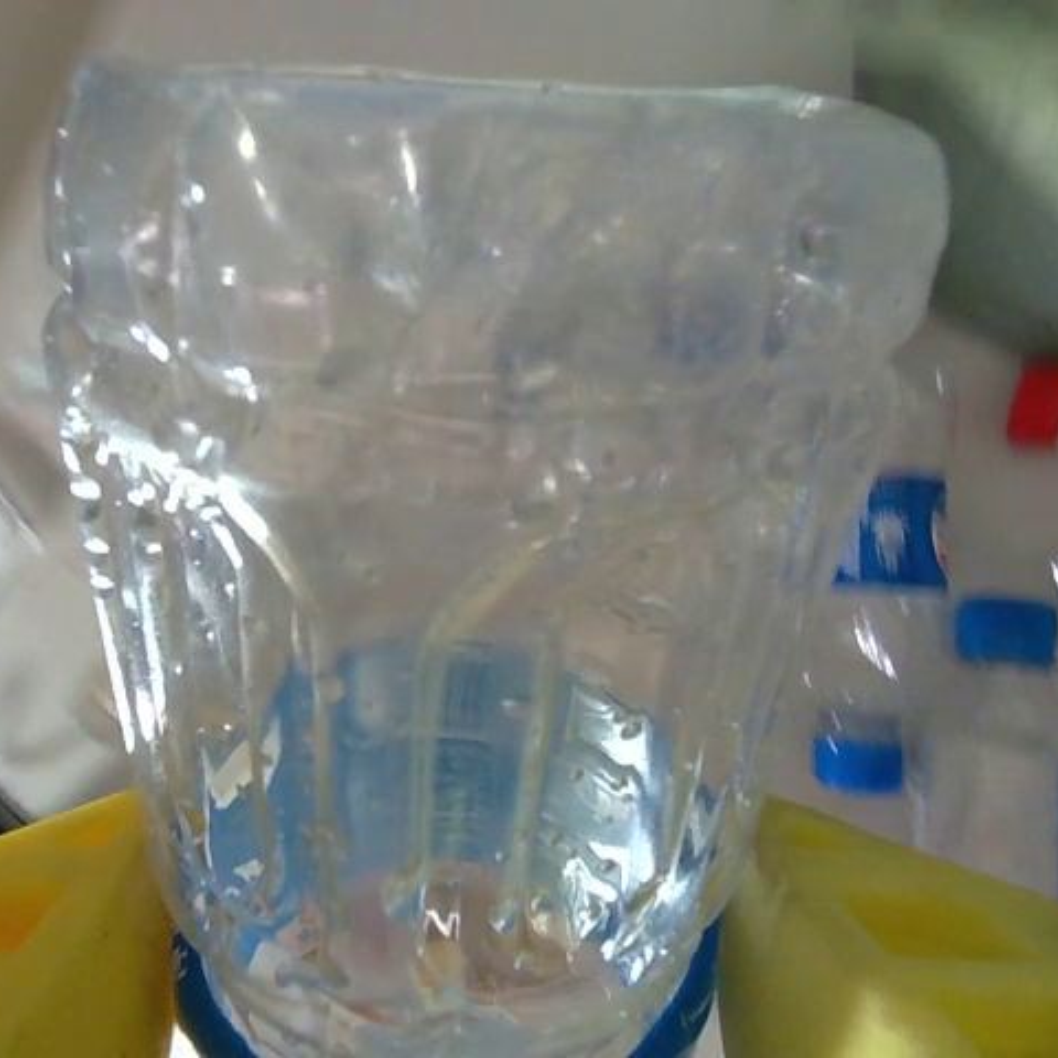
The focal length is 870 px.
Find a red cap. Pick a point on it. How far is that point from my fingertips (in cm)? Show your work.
Where the fingertips would meet: pixel (451, 838), depth ~ 9.4 cm
Red cap: pixel (1048, 380), depth ~ 30.7 cm
Forward = object depth - fingertip depth = 30.7 - 9.4 = 21.3 cm
Right of the fingertips ~ 21.7 cm
Down from the fingertips ~ -8.7 cm
Distance = sqrt(forward**2 + right**2 + down**2) = sqrt(21.3**2 + 21.7**2 + (-8.7)**2) = 31.6 cm
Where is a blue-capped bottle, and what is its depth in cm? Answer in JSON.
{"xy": [1012, 776], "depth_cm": 31.5}
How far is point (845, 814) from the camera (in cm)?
33.6
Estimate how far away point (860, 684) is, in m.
0.319
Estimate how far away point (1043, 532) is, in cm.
32.4
